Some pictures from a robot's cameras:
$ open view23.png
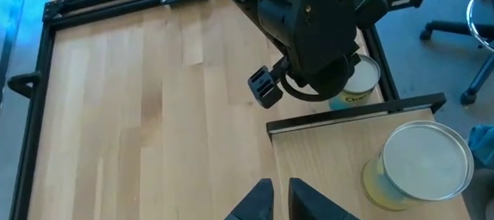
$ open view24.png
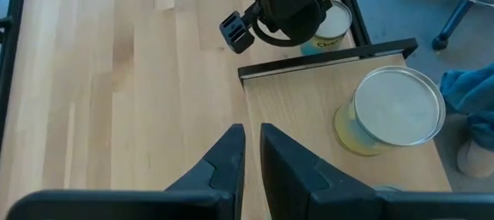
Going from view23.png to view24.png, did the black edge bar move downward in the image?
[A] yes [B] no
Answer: B
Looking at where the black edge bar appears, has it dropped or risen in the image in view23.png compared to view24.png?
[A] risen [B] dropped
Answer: B
